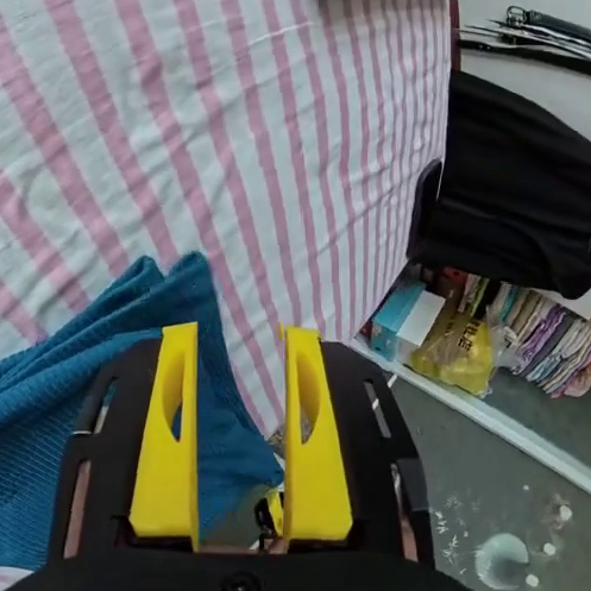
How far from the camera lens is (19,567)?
0.19 m

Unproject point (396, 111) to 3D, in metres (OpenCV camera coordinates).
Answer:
(0.145, -0.251, 0.418)

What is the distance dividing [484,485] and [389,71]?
193.5 centimetres

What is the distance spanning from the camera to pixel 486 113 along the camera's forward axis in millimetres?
946

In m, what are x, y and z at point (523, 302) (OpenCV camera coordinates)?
(1.231, 0.010, 1.595)

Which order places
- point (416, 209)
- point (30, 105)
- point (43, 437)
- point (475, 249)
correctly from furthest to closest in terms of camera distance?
point (475, 249) → point (416, 209) → point (43, 437) → point (30, 105)

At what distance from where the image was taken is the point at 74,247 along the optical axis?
0.18 m

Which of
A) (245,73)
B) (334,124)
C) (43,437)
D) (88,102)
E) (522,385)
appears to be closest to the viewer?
(88,102)

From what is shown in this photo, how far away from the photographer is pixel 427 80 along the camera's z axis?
0.46 meters

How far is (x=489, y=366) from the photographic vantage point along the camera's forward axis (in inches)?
64.24

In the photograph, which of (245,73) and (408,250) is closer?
(245,73)

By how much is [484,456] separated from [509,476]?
0.19 metres

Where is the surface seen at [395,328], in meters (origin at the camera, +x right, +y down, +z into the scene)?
(0.579, 0.181, 1.895)

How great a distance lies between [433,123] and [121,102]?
54.2 cm

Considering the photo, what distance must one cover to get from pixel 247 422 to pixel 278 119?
1.128 feet

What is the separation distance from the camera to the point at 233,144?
0.25m

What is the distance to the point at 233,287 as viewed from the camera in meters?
0.32

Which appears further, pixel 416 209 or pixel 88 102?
pixel 416 209

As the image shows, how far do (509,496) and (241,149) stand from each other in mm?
2063

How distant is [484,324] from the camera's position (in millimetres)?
1788

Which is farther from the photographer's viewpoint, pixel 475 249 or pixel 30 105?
pixel 475 249

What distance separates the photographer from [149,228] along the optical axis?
0.22 meters

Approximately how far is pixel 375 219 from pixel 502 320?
1.63m
